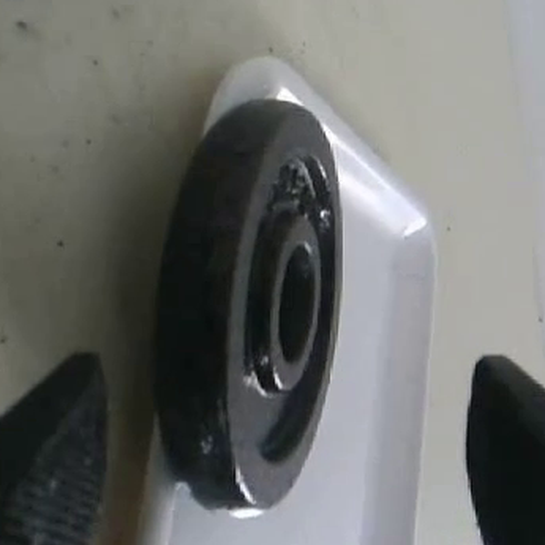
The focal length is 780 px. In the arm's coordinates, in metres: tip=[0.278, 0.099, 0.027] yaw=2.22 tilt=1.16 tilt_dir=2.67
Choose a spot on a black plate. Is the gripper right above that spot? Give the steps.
Black plate: at (218, 326)
Spot straight below the gripper: (59, 377)
Gap right in the picture ≈ 0.010 m
Gap up in the picture ≈ 0.010 m
Picture right, in the arm's axes = (cos(yaw), sin(yaw)) = (cos(2.22), sin(2.22)) = (-0.605, 0.797)
Picture up, in the arm's axes = (-sin(yaw), cos(yaw)) = (-0.797, -0.605)
Move = gap right · picture right + gap up · picture up = 0.010 · (-0.605, 0.797) + 0.010 · (-0.797, -0.605) = (-0.014, 0.002) m
Target = tip + move = (0.278, 0.099) + (-0.014, 0.002) = (0.264, 0.101) m
Distance to move = √((-0.014)² + 0.002²) = 0.014 m
Lined up (within 0.02 m)? 0.014 < 0.02, so yes
